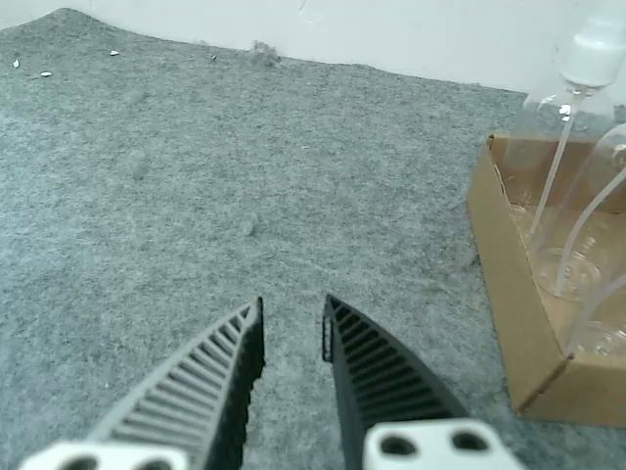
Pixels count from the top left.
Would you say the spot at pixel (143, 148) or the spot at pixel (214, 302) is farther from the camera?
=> the spot at pixel (143, 148)
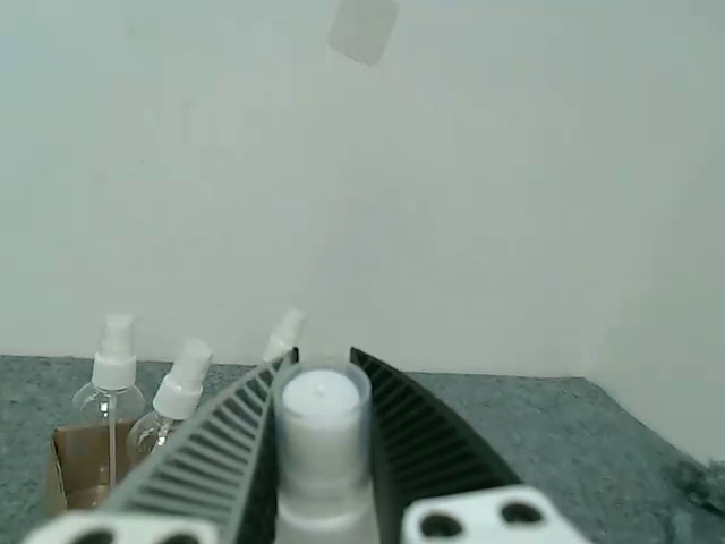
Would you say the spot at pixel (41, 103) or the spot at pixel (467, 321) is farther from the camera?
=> the spot at pixel (467, 321)
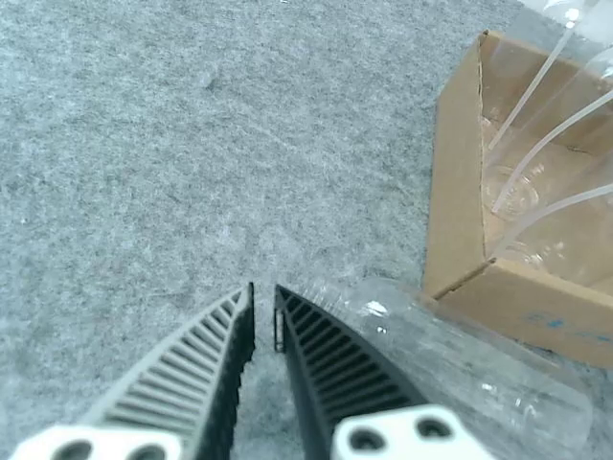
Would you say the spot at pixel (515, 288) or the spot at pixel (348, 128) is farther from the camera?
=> the spot at pixel (348, 128)
